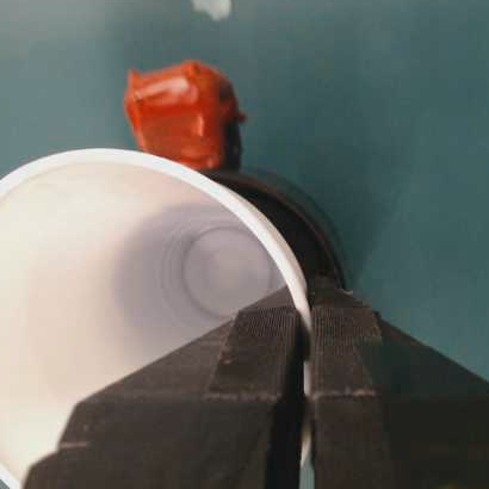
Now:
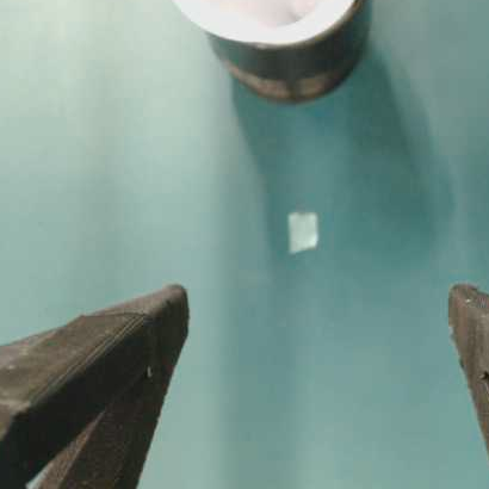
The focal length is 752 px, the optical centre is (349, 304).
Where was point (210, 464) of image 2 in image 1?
out of view
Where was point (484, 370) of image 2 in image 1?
on the gripper
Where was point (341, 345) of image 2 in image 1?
out of view
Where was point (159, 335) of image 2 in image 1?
on the gripper
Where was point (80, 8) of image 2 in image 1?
out of view
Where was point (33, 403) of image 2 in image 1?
on the gripper
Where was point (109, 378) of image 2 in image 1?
on the gripper
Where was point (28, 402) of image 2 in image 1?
on the gripper
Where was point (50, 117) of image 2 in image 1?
out of view
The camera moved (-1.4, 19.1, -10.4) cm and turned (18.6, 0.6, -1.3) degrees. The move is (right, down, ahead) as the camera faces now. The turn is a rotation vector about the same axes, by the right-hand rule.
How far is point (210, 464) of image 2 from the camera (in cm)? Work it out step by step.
In image 1: out of view, so can't triangulate
Depth by eye ≈ 31.7 cm
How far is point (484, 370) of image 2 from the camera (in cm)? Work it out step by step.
In image 1: it moves with the camera, so can't triangulate
Depth by eye ≈ 10.7 cm
